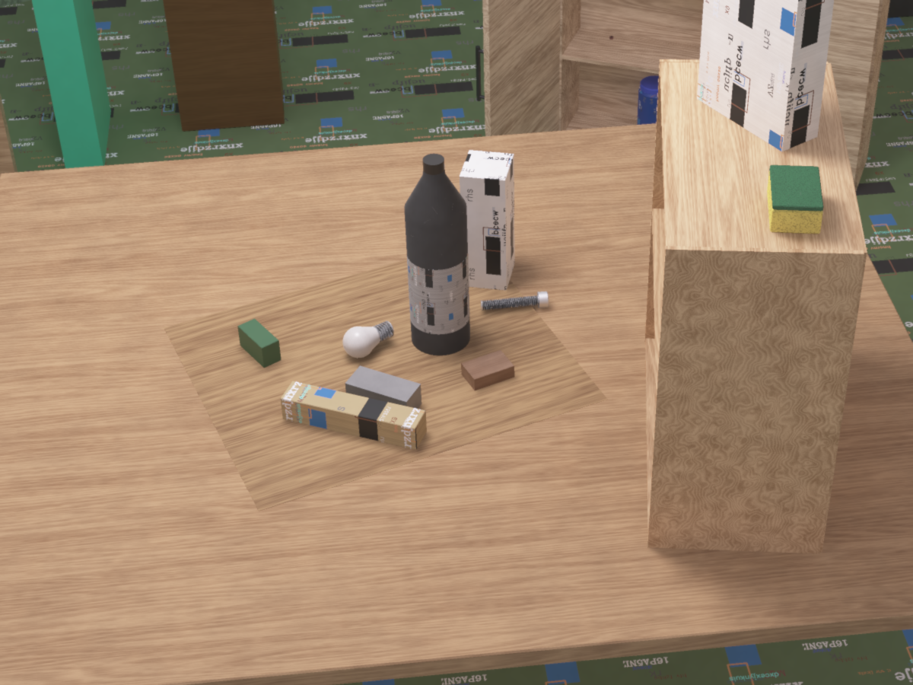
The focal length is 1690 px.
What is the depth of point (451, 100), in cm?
444.4
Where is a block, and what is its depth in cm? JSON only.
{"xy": [384, 387], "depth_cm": 237.7}
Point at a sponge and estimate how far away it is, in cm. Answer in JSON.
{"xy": [794, 199], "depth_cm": 188.6}
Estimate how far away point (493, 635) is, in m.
2.059
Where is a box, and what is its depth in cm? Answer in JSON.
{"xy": [489, 218], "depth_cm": 253.3}
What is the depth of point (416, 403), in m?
2.386
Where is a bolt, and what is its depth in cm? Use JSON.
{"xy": [517, 301], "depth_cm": 256.0}
